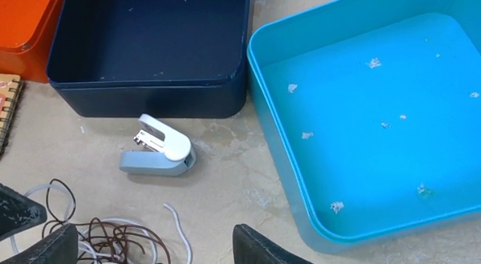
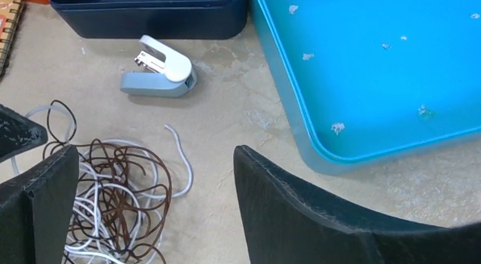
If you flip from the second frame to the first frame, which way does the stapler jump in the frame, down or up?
down
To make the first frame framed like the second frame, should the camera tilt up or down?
down
